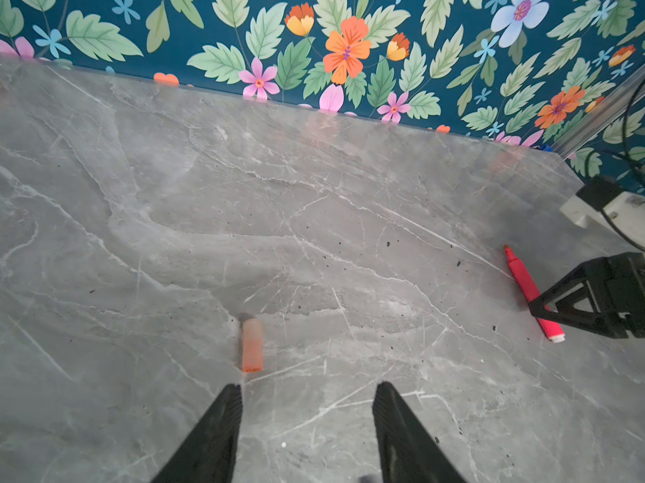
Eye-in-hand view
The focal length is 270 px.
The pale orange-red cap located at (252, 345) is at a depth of 20.8 cm.
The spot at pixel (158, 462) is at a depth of 16.5 cm.
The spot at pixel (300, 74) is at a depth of 42.2 cm.
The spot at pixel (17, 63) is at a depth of 29.7 cm.
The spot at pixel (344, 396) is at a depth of 22.1 cm.
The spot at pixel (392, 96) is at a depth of 48.5 cm.
